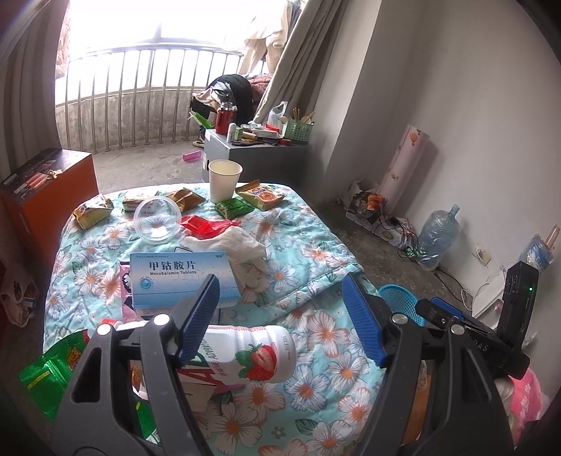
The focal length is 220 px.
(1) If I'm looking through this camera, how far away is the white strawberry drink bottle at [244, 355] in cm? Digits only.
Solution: 16.3
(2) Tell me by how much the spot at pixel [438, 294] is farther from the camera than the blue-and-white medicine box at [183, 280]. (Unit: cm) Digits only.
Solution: 88.5
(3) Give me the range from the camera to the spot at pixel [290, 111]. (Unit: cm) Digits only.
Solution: 126.7
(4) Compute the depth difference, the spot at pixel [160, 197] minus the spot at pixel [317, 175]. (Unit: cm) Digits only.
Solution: -118.4
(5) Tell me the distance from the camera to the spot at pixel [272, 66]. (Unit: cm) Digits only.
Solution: 164.2
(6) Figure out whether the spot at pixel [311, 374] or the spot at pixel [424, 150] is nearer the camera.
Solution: spot at pixel [311, 374]
